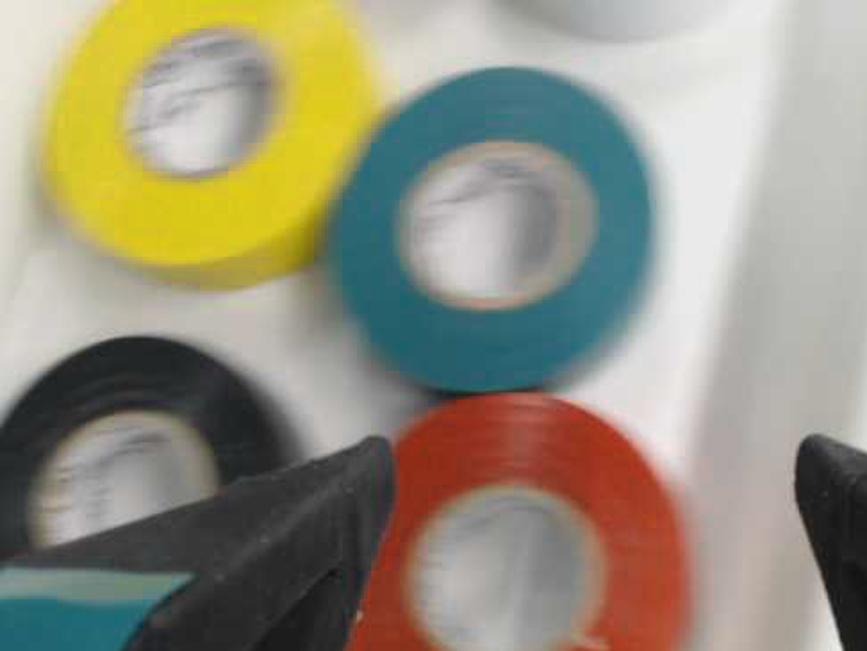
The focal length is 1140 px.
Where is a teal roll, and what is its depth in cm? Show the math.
Pixel: (525, 129)
Edges: (364, 324), (629, 135)
Size in the image = √((629 − 364)² + (324 − 135)²) = 325 px
True size ≈ 6.8 cm
Distance = focal length × true size / size in the image = 1140 × 6.8 / 325 = 23.9 cm
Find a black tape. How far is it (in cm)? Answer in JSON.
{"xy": [136, 373], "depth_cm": 24.0}
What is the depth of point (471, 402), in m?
0.23
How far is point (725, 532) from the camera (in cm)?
23.8
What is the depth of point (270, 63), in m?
0.25
